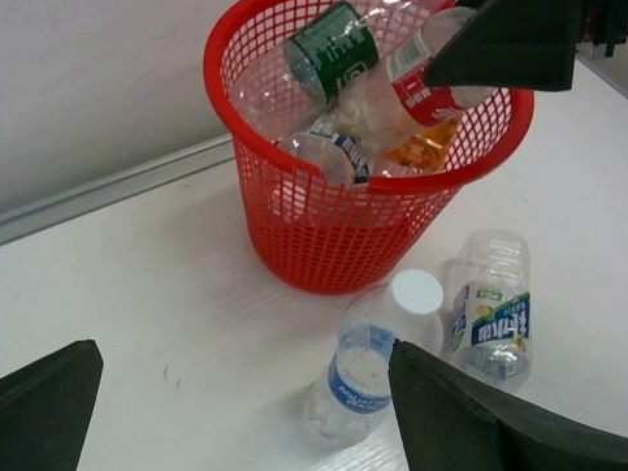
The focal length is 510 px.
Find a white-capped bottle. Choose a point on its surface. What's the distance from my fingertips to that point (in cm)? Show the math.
Where the fingertips would meet: pixel (239, 353), depth ≈ 14.9 cm
White-capped bottle: pixel (385, 106), depth ≈ 34.2 cm
Ahead = object depth − fingertip depth = 34.2 − 14.9 = 19.3 cm
Right of the fingertips ≈ 9.0 cm
Down from the fingertips ≈ -14.2 cm
Total distance = √(ahead² + right² + down²) = √(19.3² + 9.0² + (-14.2)²) = 25.6 cm
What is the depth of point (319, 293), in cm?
53.2
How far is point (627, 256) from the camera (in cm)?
58.2
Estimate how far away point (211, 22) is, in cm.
55.6
